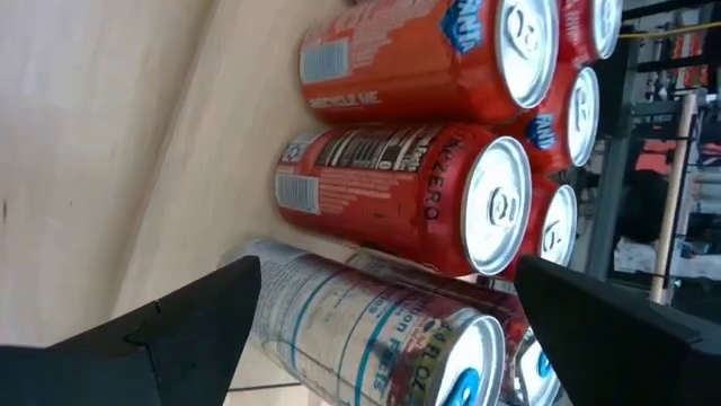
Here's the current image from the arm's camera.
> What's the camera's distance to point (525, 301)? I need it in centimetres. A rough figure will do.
about 10 centimetres
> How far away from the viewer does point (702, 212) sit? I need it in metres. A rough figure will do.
about 2.05 metres
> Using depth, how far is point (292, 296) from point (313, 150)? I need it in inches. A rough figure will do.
about 3 inches
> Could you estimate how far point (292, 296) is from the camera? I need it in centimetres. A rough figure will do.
about 15 centimetres
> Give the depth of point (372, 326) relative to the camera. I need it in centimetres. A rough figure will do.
about 12 centimetres
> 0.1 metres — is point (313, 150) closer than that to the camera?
no
